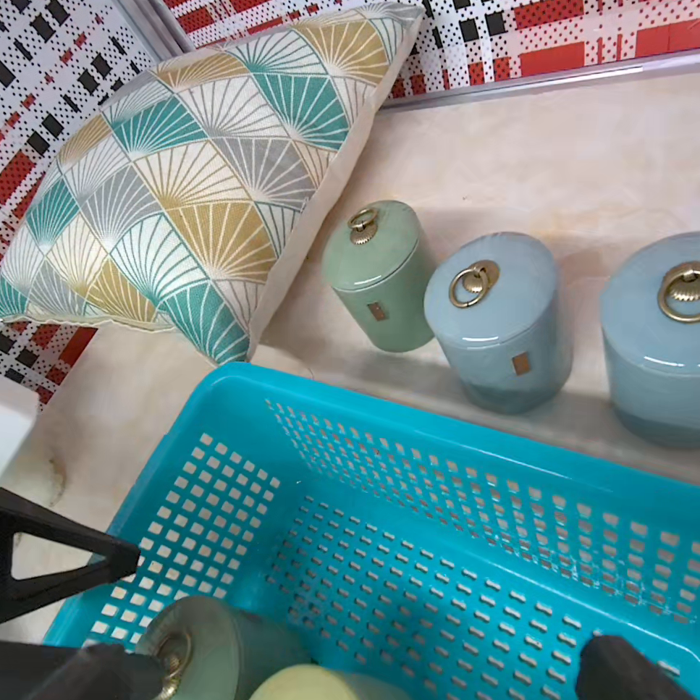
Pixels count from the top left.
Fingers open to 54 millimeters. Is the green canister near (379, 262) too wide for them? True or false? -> True.
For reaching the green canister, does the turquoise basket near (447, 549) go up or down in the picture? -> Up.
